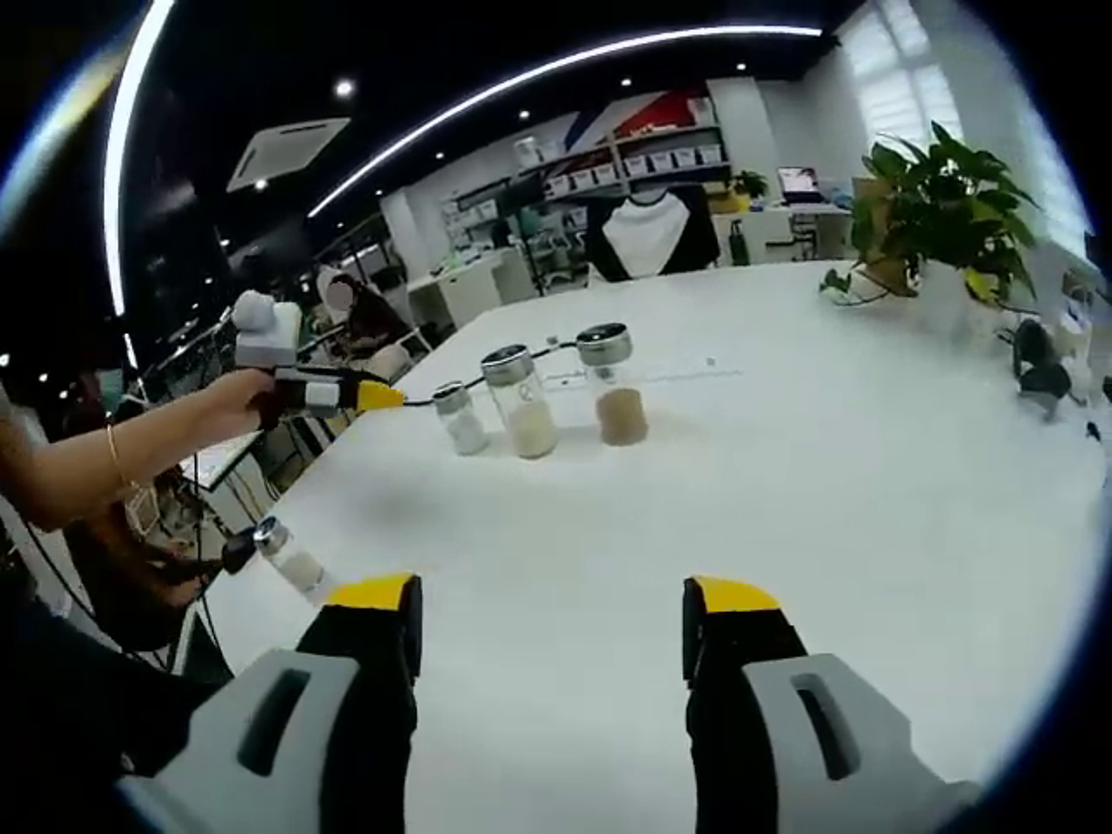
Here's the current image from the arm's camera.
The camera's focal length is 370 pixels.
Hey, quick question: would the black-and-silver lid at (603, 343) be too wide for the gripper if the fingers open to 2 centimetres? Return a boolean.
true
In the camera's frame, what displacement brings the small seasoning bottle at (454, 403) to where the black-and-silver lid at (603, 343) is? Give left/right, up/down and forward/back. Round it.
right 17 centimetres, up 5 centimetres, back 9 centimetres
